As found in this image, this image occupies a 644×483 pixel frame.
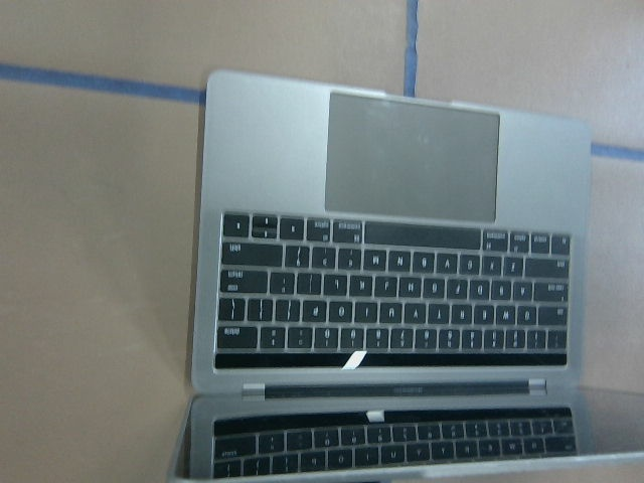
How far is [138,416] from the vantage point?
30.7 centimetres

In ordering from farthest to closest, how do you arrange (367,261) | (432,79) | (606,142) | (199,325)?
(606,142) > (432,79) > (367,261) > (199,325)

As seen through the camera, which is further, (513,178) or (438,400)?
(513,178)

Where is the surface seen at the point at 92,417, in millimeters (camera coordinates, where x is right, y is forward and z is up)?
(-148, 300, -111)

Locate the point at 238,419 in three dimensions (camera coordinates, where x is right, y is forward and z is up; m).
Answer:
(-0.053, 0.298, -0.111)

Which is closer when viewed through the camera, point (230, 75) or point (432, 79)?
point (230, 75)

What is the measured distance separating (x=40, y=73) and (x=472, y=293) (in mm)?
331

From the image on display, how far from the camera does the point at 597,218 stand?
1.282ft

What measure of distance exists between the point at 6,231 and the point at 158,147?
0.106 metres

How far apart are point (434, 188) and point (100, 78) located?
0.241 metres

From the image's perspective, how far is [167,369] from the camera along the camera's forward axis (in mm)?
311

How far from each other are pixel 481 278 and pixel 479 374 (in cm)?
7.3

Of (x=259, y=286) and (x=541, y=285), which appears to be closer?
(x=259, y=286)

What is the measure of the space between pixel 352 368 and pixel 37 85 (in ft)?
0.915

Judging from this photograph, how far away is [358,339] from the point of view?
333mm

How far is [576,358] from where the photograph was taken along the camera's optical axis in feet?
1.232

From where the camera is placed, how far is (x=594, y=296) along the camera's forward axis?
0.389 meters

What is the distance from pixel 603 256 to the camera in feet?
1.285

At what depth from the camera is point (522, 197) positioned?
0.366 meters

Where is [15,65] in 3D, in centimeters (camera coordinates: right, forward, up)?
(-19.3, 29.2, 11.2)

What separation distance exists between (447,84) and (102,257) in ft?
0.914

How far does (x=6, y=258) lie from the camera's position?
290mm

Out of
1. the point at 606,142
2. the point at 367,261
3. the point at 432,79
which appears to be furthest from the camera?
the point at 606,142
